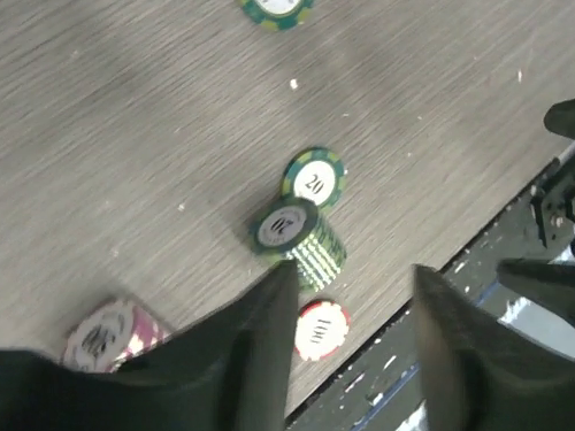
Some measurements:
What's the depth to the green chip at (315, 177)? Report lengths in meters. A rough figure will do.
Looks like 0.27 meters.
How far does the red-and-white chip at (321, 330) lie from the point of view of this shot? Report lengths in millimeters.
Close to 318 millimeters.
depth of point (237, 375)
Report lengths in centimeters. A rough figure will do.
Point (237, 375) sits about 7 centimeters away.
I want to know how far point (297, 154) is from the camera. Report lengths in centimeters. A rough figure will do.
That's 26 centimeters.
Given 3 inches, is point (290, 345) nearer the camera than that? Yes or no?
No.
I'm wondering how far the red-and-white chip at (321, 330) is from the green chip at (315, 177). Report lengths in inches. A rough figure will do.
Approximately 4 inches.
